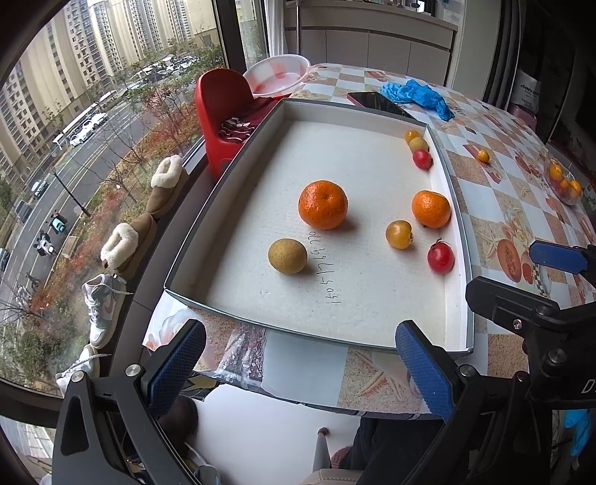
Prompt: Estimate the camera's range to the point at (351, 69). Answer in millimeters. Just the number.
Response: 478

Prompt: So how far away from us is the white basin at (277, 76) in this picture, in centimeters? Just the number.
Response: 105.1

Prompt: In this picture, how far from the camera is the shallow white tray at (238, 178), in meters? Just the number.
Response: 0.213

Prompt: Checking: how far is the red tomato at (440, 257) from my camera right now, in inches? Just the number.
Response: 6.2

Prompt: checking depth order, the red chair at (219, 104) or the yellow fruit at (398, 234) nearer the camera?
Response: yellow fruit

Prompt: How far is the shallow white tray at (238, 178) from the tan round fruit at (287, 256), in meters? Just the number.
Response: 0.109

